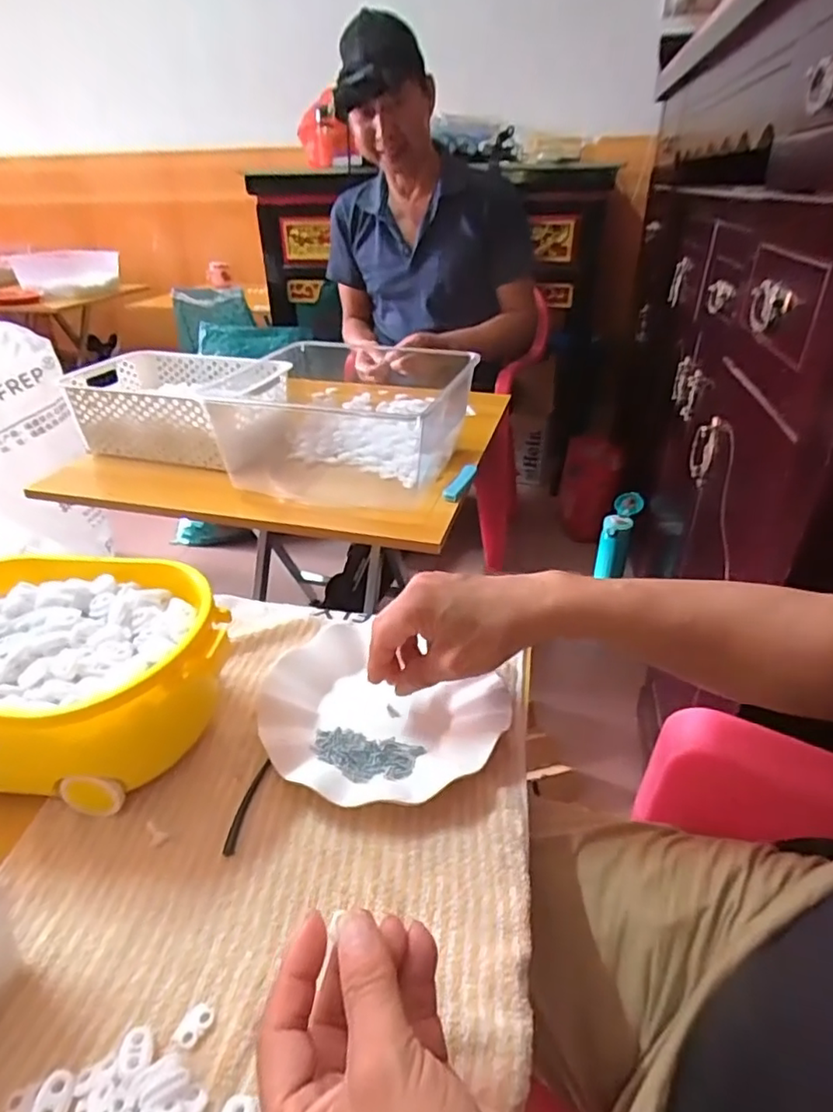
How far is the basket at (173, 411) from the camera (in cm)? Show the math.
Edge pixels: (63, 389), (259, 362)
Physical span ≈ 30.9 cm
Apparent span = √((259 - 63)² + (389 - 362)²) = 198 px
Focal length ≈ 600 px
Depth = focal length × physical span / apparent span = 600 × 30.9 / 198 = 93.6 cm
